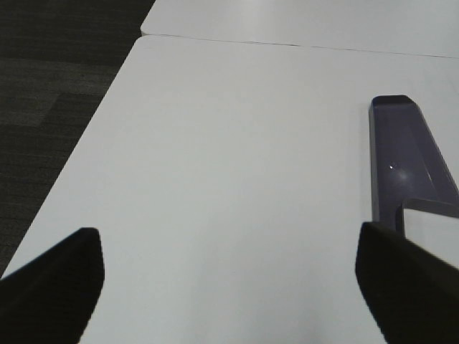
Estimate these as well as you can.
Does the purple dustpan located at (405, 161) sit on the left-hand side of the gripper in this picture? No
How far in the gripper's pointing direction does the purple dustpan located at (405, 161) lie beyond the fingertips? About 34.9 centimeters
